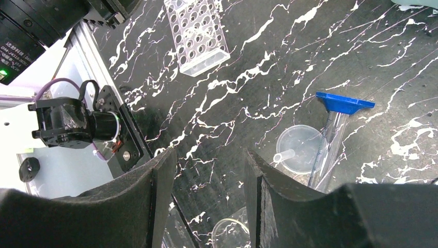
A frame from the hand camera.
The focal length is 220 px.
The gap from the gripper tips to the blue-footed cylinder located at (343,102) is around 154 millimeters.
